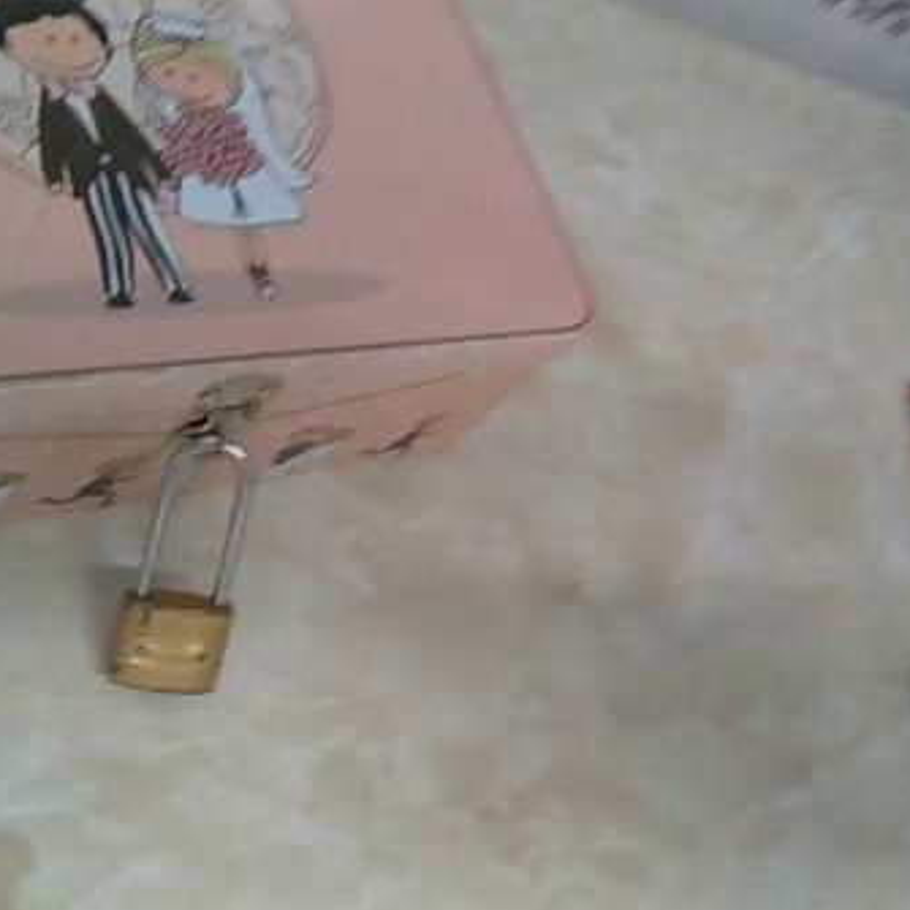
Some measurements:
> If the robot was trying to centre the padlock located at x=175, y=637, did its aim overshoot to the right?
yes
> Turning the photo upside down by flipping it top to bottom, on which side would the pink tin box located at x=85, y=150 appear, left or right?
left
